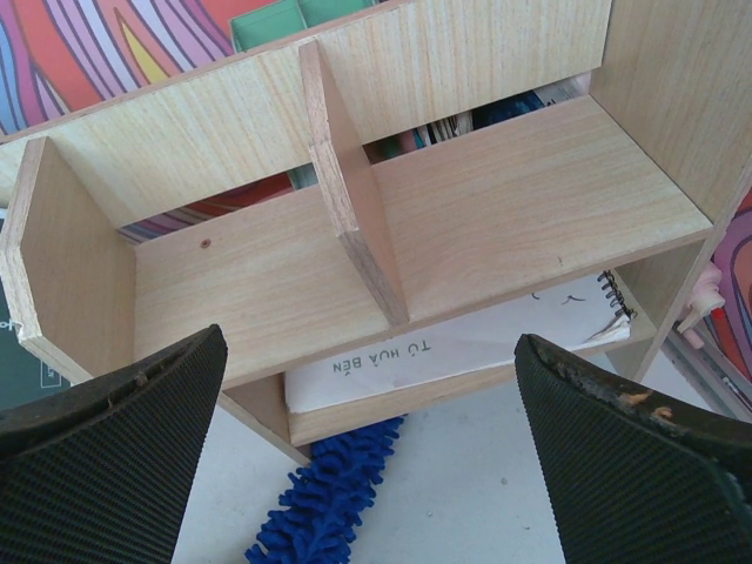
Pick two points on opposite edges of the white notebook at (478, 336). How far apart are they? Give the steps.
Actual size ≈ 28.2 cm
Edges: (285, 380), (623, 303)
Size in the image = √((623 - 285)² + (380 - 303)²) = 347 px
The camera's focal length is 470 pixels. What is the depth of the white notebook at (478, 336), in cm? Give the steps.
Depth = focal length · actual size / size in the image = 470 · 28.2 / 347 = 38.2 cm
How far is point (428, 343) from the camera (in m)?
0.386
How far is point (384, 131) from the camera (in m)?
0.329
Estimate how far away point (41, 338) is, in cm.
21.8
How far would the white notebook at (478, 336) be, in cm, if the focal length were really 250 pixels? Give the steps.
Depth = focal length · actual size / size in the image = 250 · 28.2 / 347 = 20.3 cm
